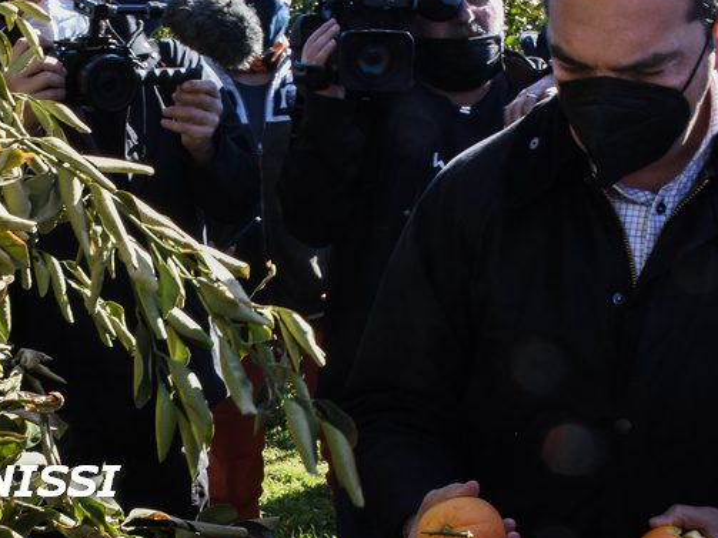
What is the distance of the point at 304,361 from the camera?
5.44 metres

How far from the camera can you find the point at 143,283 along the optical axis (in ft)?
4.96

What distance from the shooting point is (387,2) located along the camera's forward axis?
3.53 meters

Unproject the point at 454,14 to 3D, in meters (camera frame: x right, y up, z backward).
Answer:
(0.24, 0.65, -3.65)

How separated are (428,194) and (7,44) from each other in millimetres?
843

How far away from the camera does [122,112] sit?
3.53 meters

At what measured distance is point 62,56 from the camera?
11.5 feet

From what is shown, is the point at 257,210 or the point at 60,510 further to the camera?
the point at 257,210

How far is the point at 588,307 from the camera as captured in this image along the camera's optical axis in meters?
2.32

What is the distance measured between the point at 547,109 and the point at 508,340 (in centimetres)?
42

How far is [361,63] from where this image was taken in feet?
11.3

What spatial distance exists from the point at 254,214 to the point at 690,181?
1683 mm

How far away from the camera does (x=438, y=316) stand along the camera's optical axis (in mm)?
2382

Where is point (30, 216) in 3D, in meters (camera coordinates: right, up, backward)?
(-0.39, 0.06, -1.65)

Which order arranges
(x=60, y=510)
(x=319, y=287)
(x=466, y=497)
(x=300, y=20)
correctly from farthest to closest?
(x=319, y=287) → (x=300, y=20) → (x=466, y=497) → (x=60, y=510)

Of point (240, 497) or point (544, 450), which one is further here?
point (240, 497)

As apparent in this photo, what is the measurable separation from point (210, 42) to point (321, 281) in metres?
0.91

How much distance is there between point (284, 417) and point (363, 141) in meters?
1.86

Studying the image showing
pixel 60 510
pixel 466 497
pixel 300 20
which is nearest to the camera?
pixel 60 510

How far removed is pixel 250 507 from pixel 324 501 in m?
2.02

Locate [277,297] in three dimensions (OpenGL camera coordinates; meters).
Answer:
(-0.27, -0.09, -4.64)

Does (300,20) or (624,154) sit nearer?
(624,154)

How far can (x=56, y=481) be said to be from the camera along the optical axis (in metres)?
1.63
